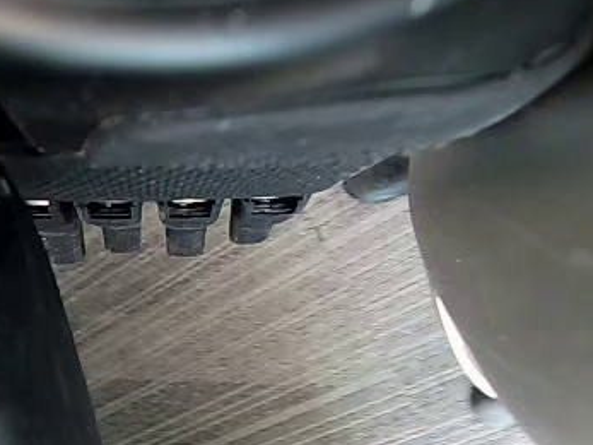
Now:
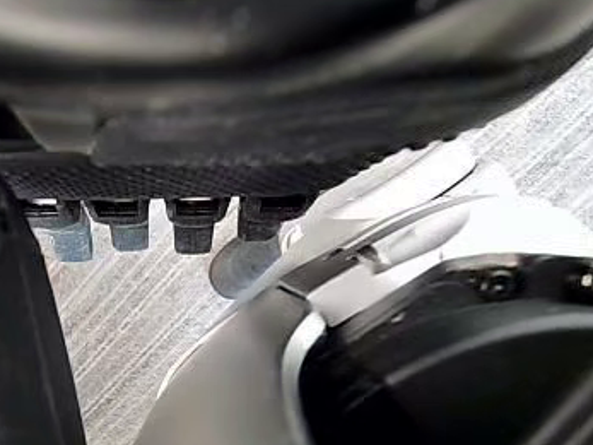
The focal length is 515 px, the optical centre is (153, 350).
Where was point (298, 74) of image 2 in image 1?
on the gripper
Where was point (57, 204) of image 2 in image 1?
on the gripper
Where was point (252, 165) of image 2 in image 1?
on the gripper
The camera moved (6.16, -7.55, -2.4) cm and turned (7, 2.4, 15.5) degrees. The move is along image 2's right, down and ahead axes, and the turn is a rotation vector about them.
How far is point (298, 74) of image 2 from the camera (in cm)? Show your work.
Match in image 1: it moves with the camera, so can't triangulate
Depth: about 5.0 cm
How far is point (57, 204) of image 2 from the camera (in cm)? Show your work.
Match in image 1: it moves with the camera, so can't triangulate
Depth: about 10.4 cm
